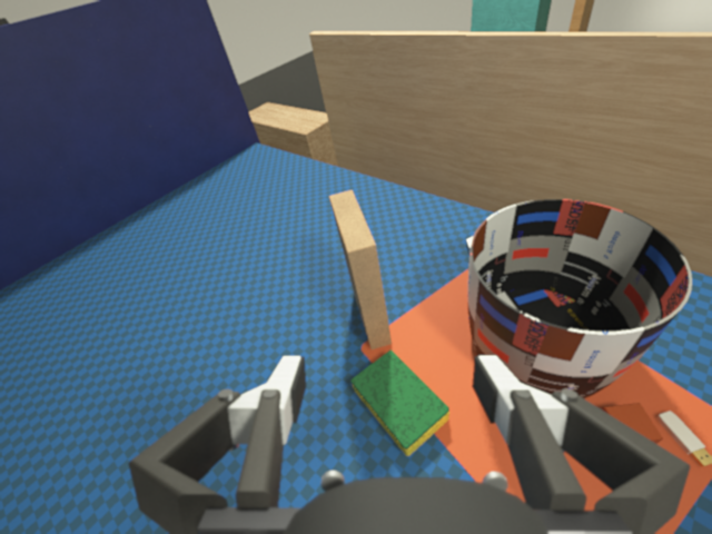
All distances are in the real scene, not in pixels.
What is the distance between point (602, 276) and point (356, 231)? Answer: 11.9 in
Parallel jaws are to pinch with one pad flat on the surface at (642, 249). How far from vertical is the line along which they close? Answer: 89°
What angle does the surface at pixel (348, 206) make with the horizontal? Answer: 0°
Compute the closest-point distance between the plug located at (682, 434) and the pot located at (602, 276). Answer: 1.8 in
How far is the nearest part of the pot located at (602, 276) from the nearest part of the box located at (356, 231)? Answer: 3.6 in
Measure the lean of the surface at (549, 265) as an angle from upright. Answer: 6°
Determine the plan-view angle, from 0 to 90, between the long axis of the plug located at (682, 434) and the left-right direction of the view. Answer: 76°
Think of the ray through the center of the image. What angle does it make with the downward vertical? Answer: 46°
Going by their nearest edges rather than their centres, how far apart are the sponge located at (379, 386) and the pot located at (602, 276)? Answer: 2.7 in
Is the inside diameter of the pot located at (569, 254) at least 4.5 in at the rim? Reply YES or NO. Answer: YES
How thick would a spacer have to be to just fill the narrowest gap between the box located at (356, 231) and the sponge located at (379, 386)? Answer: 0.9 in
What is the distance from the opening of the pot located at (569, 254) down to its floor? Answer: 5.5 in
